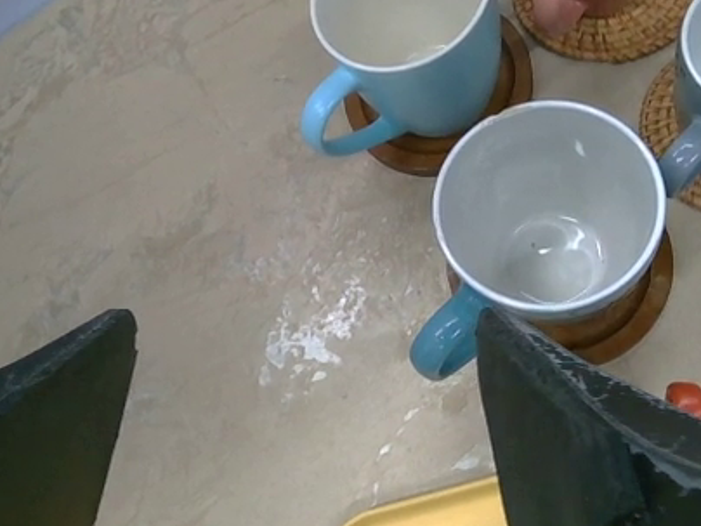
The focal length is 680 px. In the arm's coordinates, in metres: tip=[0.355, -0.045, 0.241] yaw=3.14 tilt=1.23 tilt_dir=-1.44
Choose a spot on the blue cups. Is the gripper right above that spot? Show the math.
Blue cups: pixel (550, 216)
Going straight down, the gripper lands at: (469, 408)
Offset right in the image ~ 0.051 m
Offset up in the image ~ 0.087 m
Image right, in the arm's axes = (cos(yaw), sin(yaw)) = (cos(3.14), sin(3.14)) = (-1.000, 0.002)
Image up, in the arm's axes = (-sin(yaw), cos(yaw)) = (-0.002, -1.000)
Move = offset right * image right + offset up * image up = 0.051 * (-1.000, 0.002) + 0.087 * (-0.002, -1.000) = (-0.051, -0.087) m
New position = tip + move = (0.355, -0.045) + (-0.051, -0.087) = (0.304, -0.132) m
Distance to move = sqrt((-0.051)**2 + (-0.087)**2) = 0.101 m
Lined up (within 0.02 m)? 0.101 >= 0.02, so no
